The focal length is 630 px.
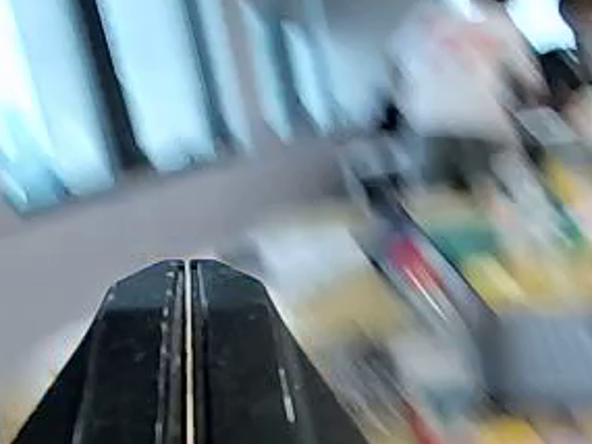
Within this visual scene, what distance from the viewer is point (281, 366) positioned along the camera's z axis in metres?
0.067

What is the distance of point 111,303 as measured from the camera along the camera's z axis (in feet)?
0.244

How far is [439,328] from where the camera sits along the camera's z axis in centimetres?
61.9

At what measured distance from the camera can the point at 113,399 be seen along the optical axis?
2.42 inches

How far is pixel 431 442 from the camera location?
0.614 m

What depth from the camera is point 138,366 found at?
0.066 m
